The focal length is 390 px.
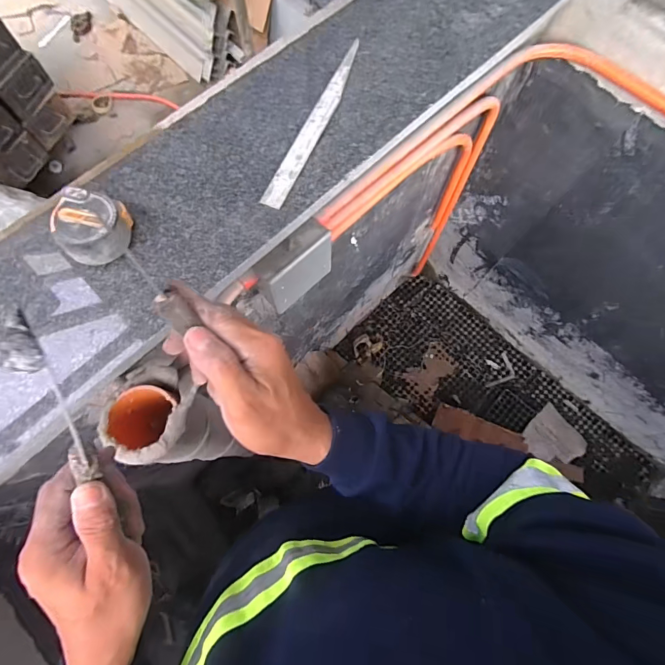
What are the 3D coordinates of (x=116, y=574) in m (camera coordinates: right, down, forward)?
(-0.135, 0.151, 0.246)

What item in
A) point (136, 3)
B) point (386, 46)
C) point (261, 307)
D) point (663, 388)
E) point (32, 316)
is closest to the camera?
point (32, 316)

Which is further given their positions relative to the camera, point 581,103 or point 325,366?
point 325,366

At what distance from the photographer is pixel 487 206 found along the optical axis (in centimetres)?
116.7

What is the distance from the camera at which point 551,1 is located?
1.916ft

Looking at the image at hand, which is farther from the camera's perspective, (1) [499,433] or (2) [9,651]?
(1) [499,433]

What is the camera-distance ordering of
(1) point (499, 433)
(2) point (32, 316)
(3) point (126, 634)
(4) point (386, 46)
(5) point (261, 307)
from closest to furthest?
(3) point (126, 634) < (2) point (32, 316) < (4) point (386, 46) < (5) point (261, 307) < (1) point (499, 433)

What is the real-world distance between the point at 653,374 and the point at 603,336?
0.161 m

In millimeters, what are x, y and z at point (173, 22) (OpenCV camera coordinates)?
(-784, -1533, 1948)

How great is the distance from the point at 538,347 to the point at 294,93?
1297 mm

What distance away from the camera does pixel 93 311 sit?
420 millimetres

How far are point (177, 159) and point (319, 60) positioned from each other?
0.781ft

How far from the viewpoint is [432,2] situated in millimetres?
574

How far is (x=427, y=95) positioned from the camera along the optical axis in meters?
0.522

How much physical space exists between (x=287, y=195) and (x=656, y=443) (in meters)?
1.552

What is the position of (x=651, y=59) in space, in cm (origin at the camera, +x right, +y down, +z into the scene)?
(53.0, -45.4, 65.5)

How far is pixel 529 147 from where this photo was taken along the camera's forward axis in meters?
0.933

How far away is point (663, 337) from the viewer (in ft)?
3.316

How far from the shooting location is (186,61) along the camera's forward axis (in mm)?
2035

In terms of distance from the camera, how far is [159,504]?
3.262 feet

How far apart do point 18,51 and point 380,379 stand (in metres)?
1.881

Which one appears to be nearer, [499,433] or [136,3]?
[499,433]

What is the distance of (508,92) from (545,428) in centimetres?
107.7
